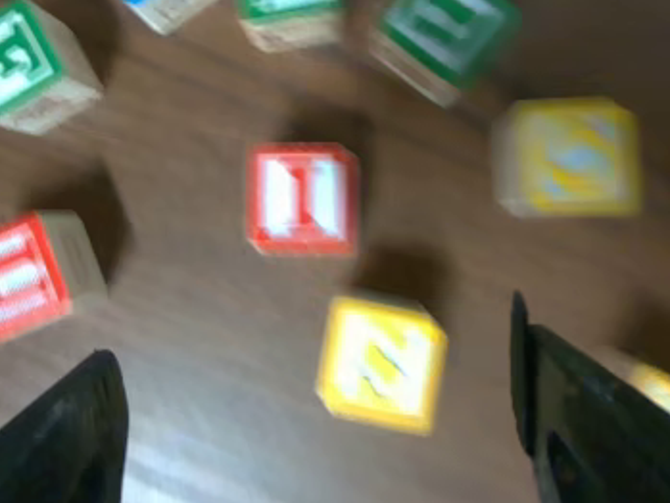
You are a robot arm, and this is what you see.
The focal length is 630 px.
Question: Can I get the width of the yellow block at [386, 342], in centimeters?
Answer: 3.4 centimeters.

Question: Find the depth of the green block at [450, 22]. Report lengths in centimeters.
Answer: 18.7 centimeters.

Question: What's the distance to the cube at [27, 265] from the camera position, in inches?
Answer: 7.4 inches.

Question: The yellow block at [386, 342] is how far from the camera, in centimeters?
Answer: 17.8 centimeters.

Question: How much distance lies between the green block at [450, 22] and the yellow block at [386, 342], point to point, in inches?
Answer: 3.8 inches.

